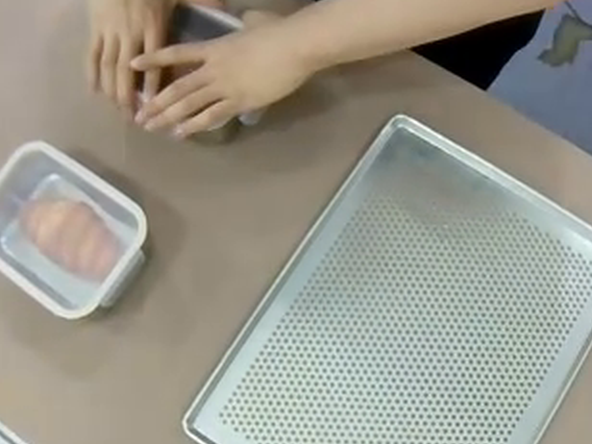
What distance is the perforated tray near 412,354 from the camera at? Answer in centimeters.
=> 67
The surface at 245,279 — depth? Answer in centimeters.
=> 71
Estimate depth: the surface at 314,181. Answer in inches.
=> 29
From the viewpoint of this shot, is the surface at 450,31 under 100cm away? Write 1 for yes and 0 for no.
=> 1
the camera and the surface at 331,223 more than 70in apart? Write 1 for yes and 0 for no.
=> 0
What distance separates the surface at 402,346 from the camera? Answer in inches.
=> 27
